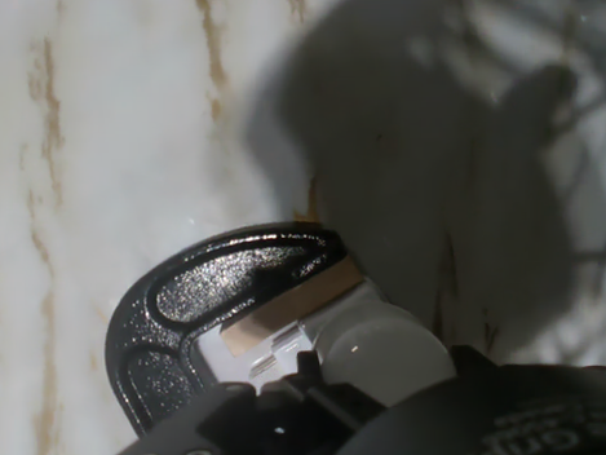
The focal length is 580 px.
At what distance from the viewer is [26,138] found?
30.3 cm

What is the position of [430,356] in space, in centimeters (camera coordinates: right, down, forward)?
(4.1, 4.2, 19.1)

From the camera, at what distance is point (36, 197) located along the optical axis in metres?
0.303

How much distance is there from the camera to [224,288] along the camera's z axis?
293 mm

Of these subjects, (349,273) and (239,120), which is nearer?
(349,273)

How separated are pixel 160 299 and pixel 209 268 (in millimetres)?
29

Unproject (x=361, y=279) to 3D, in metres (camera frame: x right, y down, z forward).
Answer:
(0.028, 0.026, 0.287)

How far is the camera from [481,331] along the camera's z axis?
0.318m

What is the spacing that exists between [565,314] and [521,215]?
0.193 feet

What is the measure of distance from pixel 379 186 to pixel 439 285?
6.2 cm

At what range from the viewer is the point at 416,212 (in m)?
0.315

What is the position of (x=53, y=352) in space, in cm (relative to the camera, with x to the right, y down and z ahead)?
(-13.1, 6.6, 30.4)

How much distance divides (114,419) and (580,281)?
260 millimetres

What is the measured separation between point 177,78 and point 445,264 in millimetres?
174

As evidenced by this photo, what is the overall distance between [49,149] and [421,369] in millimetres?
223

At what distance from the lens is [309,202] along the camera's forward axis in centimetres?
31.2

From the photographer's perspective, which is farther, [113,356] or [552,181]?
[552,181]

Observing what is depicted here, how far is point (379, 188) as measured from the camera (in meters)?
0.314

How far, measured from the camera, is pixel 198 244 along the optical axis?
0.966 feet

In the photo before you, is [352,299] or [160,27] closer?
[352,299]

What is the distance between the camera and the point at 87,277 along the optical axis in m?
0.305
